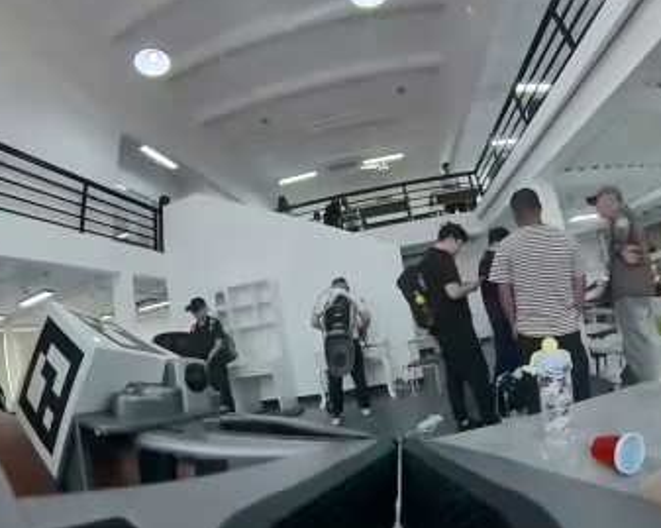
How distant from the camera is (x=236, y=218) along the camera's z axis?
4.710 meters

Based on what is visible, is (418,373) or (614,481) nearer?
(614,481)

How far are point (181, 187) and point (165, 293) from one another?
10.961ft

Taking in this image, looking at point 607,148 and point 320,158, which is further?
point 320,158

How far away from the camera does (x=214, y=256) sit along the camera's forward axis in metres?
4.693

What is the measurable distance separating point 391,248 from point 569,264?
2.976m

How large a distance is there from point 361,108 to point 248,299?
16.267 feet

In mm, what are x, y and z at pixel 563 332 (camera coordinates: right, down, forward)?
(1239, 361, 1235)

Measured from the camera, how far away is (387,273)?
4.144m

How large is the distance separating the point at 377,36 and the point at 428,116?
107.02 inches

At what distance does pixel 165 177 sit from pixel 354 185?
15.879ft

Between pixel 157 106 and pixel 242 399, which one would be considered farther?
pixel 157 106

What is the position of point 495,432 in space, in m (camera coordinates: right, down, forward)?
(0.412, 0.443, 0.611)

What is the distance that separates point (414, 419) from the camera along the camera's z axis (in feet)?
8.277

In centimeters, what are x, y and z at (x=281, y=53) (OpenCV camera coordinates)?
(-104.2, -379.6, 495.9)

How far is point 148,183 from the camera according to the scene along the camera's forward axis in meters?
6.398

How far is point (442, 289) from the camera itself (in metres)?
1.992

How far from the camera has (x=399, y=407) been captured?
2.987m

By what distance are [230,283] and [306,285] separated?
1.199 meters

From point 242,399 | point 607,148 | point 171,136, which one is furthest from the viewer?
point 171,136

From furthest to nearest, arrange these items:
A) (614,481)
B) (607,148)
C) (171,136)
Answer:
(171,136) > (607,148) > (614,481)

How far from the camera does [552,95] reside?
2.015 m

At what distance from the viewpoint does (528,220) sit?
56.88 inches
